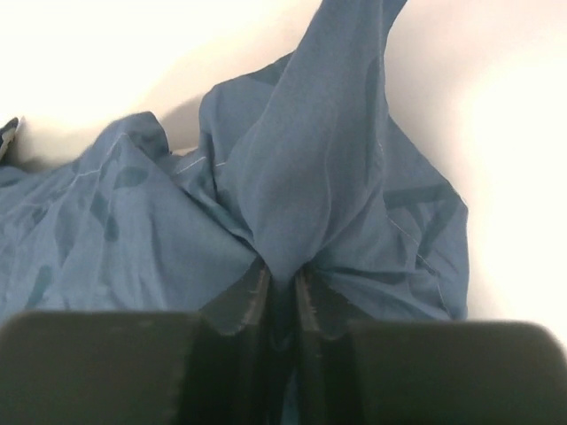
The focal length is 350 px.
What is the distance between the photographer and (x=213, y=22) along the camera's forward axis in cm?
30.1

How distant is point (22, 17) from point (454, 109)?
18.84 inches

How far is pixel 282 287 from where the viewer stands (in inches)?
4.36

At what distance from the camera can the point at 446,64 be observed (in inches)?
9.38

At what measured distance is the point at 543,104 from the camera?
22.2cm

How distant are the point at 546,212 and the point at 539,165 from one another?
34 millimetres

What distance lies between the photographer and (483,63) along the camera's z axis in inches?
9.03

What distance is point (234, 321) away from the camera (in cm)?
7.4

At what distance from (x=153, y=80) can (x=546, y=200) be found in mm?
355

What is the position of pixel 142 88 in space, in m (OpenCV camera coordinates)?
(-0.147, -0.133, 0.354)

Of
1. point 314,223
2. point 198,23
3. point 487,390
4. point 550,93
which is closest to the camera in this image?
point 487,390

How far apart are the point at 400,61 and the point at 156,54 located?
0.231m

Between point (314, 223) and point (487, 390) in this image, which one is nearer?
point (487, 390)

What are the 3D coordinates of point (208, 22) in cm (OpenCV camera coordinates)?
(-6.7, -17.2, 30.3)

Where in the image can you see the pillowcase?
(310,177)

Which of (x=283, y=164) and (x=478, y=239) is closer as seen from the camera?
(x=283, y=164)

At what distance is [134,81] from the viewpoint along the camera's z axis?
35.6cm

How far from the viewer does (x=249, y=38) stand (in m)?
0.292
